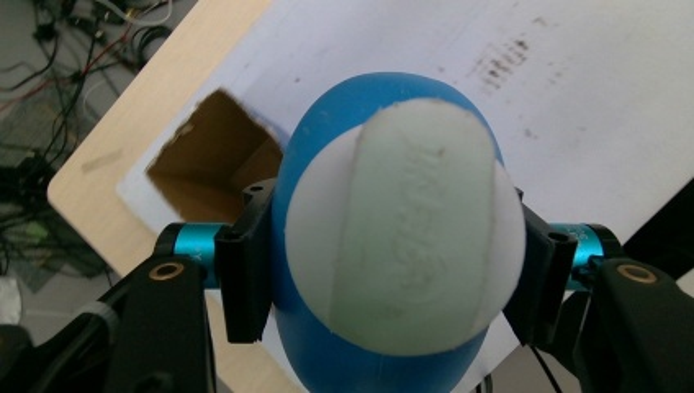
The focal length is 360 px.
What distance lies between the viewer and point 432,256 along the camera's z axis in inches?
2.40

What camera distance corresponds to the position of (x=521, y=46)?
0.412 metres

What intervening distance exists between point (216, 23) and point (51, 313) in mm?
1302

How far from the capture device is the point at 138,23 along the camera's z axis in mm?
1203

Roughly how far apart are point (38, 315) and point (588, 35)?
5.534 feet

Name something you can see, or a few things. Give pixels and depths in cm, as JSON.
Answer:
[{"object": "blue bottle", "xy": [377, 367], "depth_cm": 7.9}, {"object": "blue carton", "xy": [216, 156], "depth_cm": 37.6}]

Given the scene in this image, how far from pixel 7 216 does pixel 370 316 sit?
164.7cm

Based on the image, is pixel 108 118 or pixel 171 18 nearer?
pixel 108 118

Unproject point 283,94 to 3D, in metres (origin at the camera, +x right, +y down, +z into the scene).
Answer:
(-0.080, -0.130, 0.449)

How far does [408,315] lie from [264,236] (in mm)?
42

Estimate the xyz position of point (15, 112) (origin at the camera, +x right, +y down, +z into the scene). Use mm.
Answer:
(-1184, -302, 1260)

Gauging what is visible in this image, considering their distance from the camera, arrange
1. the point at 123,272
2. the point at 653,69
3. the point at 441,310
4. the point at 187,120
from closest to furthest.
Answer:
1. the point at 441,310
2. the point at 187,120
3. the point at 653,69
4. the point at 123,272

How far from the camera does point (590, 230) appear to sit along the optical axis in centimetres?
8.9

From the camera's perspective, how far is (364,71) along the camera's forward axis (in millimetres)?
437

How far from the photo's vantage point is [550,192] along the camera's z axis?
16.23 inches

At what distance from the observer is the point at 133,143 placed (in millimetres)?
496

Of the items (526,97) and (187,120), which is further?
(526,97)

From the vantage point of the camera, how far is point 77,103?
1237mm
